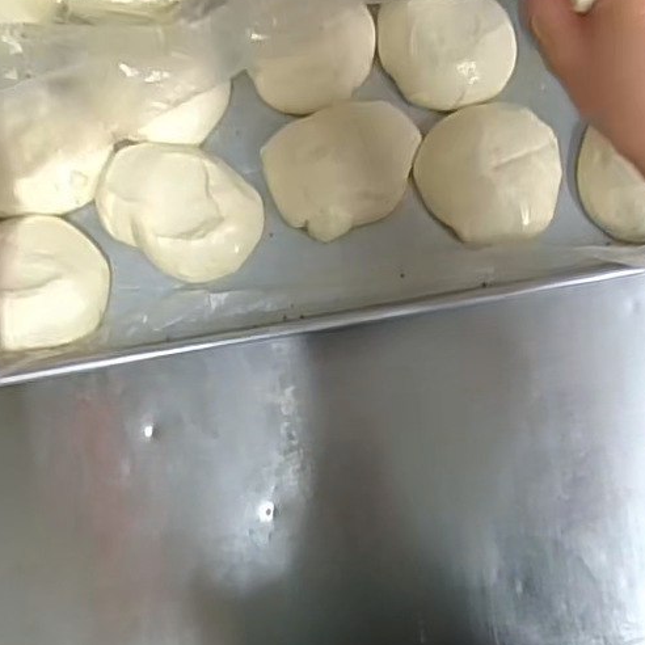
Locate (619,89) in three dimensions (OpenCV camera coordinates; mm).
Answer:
(131, -102, 323)

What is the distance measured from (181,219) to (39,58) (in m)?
0.143

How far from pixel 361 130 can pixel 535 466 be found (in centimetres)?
27.9

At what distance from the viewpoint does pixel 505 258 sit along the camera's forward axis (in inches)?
21.62

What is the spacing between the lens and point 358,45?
1.896 ft

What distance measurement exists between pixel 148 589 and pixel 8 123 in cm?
34.8

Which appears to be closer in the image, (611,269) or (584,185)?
(611,269)

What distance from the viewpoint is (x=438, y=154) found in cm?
55.8

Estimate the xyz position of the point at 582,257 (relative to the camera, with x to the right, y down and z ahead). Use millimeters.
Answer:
(187, -46, 521)

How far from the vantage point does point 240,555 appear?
526 millimetres

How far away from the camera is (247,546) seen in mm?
528

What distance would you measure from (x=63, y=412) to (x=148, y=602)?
15.2cm

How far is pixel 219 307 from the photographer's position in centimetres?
53.7

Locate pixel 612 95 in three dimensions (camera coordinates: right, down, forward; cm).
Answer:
(12.9, -10.0, 32.5)

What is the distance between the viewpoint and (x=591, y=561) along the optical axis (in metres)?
0.525

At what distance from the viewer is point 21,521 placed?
53.4cm

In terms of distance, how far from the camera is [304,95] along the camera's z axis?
57.2cm

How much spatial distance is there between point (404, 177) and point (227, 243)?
0.145 m

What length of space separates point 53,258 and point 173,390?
12.4cm
